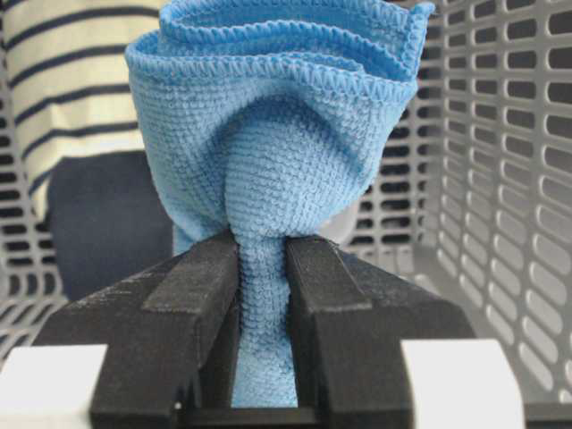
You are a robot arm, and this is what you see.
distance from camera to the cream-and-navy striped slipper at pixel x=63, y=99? 29.8 centimeters
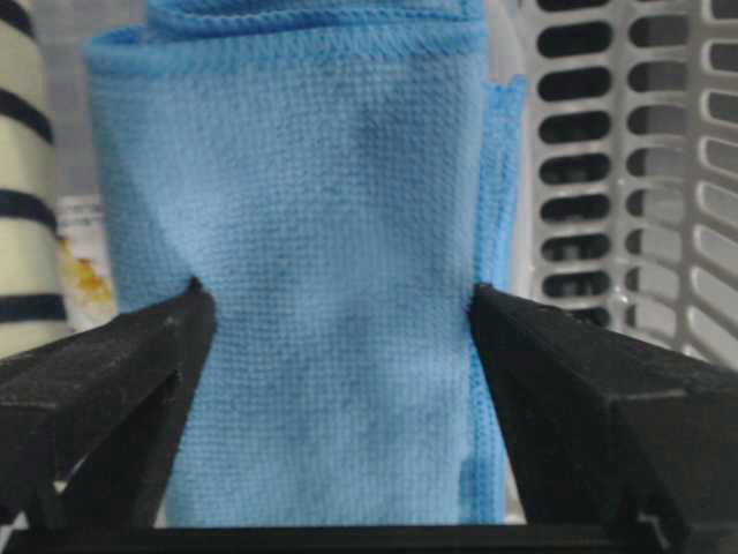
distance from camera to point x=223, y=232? 15.3 centimeters
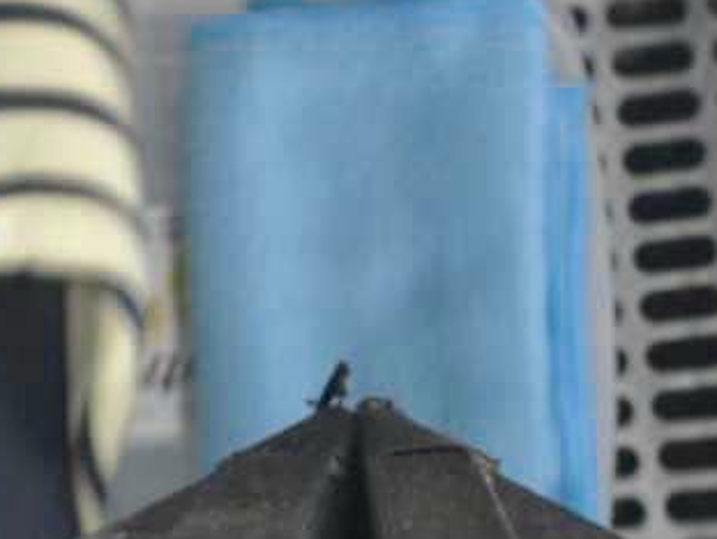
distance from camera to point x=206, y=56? 32.5 centimeters
